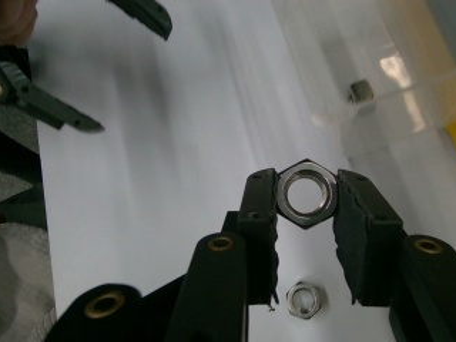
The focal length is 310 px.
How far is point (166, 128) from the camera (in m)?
0.254
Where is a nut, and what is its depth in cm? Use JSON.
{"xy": [301, 311], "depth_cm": 19.6}
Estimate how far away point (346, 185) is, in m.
0.091
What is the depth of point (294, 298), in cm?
20.5
